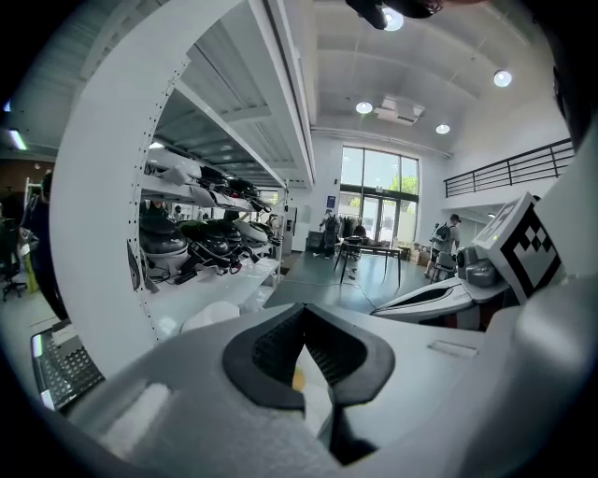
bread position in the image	Not in the image
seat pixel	210,319
